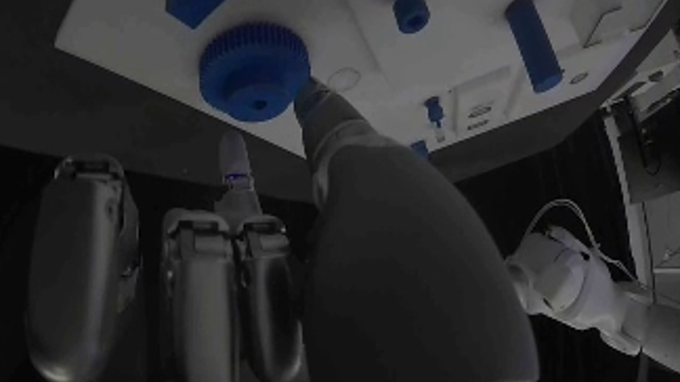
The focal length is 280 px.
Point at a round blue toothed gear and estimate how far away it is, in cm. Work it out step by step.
Location: (250, 70)
Endpoints: (255, 24), (255, 120)
Span in pixels = 120 - 24 = 96 px
Actual span: about 4.5 cm
Distance = focal length * actual span / span in pixels = 280 * 4.5 / 96 = 13.1 cm
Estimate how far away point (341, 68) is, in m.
0.169
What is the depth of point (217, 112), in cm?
18.6
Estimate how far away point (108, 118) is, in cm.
16.7
